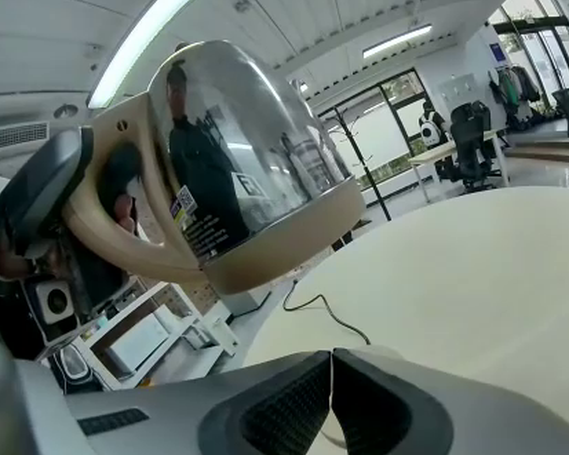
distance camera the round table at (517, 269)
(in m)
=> 0.22 metres
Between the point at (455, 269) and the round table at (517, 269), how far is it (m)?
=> 0.13 metres
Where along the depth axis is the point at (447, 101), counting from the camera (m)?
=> 3.22 metres
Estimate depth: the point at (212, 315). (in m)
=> 2.89 metres
